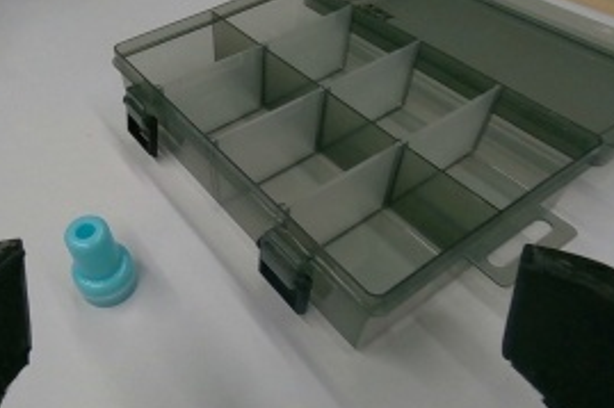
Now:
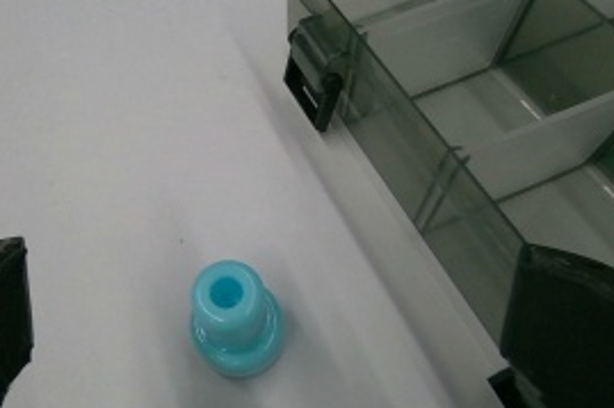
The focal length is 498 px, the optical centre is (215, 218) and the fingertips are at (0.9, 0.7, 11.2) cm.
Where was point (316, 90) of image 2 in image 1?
[143, 128]
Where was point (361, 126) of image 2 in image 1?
[181, 151]
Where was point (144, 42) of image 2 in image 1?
[31, 120]
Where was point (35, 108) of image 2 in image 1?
out of view
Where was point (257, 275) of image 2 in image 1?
[105, 222]
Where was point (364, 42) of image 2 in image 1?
[162, 94]
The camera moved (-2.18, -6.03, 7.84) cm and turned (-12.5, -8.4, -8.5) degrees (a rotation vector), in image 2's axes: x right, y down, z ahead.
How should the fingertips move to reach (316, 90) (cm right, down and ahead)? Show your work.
Match in image 1: (143, 128)
Lens distortion: small
Corrected for the turn = (143, 128) rotated by (12.5, 8.4, 8.5) degrees = (237, 6)
Shift in y = 6 - 90 = -84 px
Pixels from centre = 6 - 218 = -212 px
Depth = (focal length * move down - pixels from centre * move ahead) / shift = (498 * (-6.03) - (-212) * 7.84) / (-84) = (-3002.94 - (-1662.08)) / (-84) = -1340.86 / (-84) = 16.0 cm
Right of the camera = (x - centre x) * depth / focal length = (316 - 215) * 16.0 / 498 = 3.2 cm
Down from the camera = (y - centre y) * depth / focal length = (90 - 218) * 16.0 / 498 = -4.1 cm
Offset = (right, down, depth) - fingertips = (3.2, -4.1, 16.0) - (0.9, 0.7, 11.2) = (2.3, -4.8, 4.8) cm
Between the fingers? no
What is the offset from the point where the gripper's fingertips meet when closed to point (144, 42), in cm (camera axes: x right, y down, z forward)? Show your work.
Match in image 1: (31, 120)
Lens distortion: small
Corrected for the turn = (31, 120) rotated by (12.5, 8.4, 8.5) degrees = (125, -15)
Shift in y = -15 - 42 = -57 px
Pixels from centre = -15 - 218 = -233 px
Depth = (focal length * move down - pixels from centre * move ahead) / shift = (498 * (-6.03) - (-233) * 7.84) / (-57) = (-3002.94 - (-1826.72)) / (-57) = -1176.22 / (-57) = 20.6 cm
Right of the camera = (x - centre x) * depth / focal length = (144 - 215) * 20.6 / 498 = -2.9 cm
Down from the camera = (y - centre y) * depth / focal length = (42 - 218) * 20.6 / 498 = -7.3 cm
Offset = (right, down, depth) - fingertips = (-2.9, -7.3, 20.6) - (0.9, 0.7, 11.2) = (-3.8, -8.0, 9.4) cm
Between the fingers? no
